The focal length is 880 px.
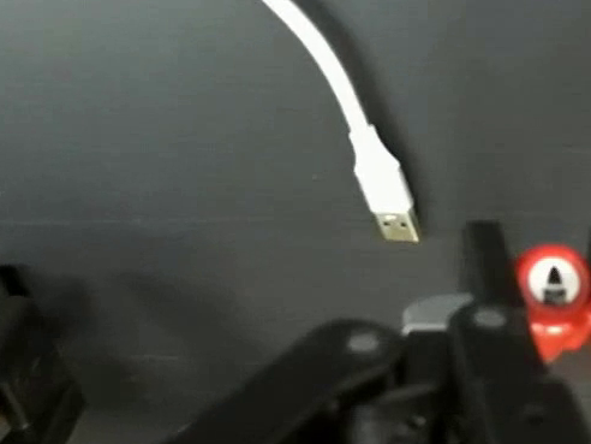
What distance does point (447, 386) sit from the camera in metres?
0.120

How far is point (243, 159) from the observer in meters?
0.280

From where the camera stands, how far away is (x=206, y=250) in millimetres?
304

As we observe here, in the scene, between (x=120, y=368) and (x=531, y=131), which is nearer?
(x=531, y=131)

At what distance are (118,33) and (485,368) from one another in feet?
0.624

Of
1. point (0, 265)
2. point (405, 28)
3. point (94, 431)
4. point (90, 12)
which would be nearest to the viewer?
point (405, 28)

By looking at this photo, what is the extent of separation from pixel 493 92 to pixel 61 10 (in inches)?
5.14

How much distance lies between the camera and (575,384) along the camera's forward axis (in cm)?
28.8

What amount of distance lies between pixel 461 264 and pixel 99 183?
0.123m

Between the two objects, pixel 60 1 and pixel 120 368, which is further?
pixel 120 368

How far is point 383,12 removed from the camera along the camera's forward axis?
240 mm

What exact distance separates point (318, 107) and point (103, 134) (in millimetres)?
74

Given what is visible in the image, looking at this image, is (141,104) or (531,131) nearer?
(531,131)

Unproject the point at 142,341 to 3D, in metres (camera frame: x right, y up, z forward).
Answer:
(-0.055, -0.044, 0.335)

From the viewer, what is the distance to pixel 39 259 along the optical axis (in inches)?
12.90

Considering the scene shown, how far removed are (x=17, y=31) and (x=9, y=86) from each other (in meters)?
0.020

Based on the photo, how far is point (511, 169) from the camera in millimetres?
254

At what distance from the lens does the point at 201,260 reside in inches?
12.06

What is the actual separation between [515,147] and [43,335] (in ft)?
0.550

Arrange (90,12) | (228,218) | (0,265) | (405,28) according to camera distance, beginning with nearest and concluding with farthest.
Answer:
1. (405,28)
2. (90,12)
3. (228,218)
4. (0,265)

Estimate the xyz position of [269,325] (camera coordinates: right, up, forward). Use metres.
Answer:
(-0.008, -0.036, 0.314)

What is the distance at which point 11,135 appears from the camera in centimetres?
30.1

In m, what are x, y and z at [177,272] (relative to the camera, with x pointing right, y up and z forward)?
(-0.040, -0.017, 0.313)
